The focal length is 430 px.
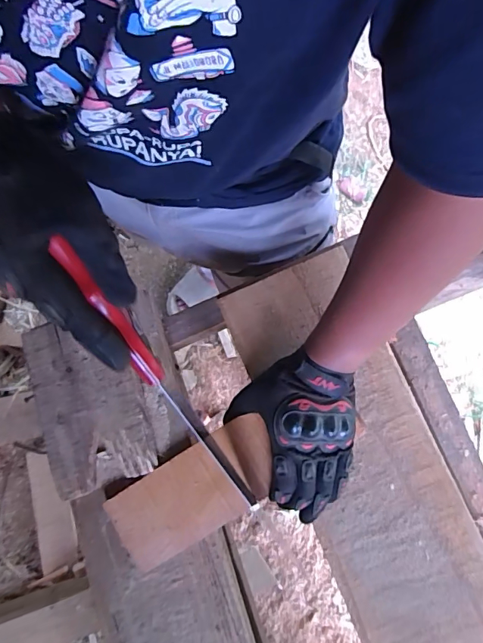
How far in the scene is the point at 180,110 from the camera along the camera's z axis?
270 millimetres

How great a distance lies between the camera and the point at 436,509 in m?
0.48

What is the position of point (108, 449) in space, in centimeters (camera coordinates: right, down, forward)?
(-15.0, 14.5, 48.7)

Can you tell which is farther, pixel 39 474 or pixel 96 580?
pixel 39 474

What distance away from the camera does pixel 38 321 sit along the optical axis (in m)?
1.12

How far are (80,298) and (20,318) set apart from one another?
939 mm

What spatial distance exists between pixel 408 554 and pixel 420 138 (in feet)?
1.45

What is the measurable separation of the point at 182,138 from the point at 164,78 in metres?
0.06

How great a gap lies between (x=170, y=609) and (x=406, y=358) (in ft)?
1.30

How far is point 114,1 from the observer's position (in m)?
0.20

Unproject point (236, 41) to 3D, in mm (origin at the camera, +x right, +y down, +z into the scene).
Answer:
(-2, -137, 210)

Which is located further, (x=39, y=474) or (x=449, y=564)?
(x=39, y=474)

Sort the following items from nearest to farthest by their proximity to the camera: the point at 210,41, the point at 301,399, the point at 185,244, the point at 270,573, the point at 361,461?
1. the point at 210,41
2. the point at 301,399
3. the point at 361,461
4. the point at 185,244
5. the point at 270,573

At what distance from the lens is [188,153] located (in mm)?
333

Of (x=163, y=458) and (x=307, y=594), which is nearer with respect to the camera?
(x=163, y=458)

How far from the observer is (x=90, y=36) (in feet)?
0.77

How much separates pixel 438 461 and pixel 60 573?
103.5 centimetres

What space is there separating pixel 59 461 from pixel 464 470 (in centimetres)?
46.5

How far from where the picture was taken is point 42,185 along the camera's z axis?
281 millimetres

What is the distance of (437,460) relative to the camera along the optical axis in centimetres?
49.0

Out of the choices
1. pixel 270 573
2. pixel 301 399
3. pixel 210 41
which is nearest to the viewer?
pixel 210 41

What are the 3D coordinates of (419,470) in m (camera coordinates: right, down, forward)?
(0.202, 0.170, 0.490)

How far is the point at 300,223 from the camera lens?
0.55m
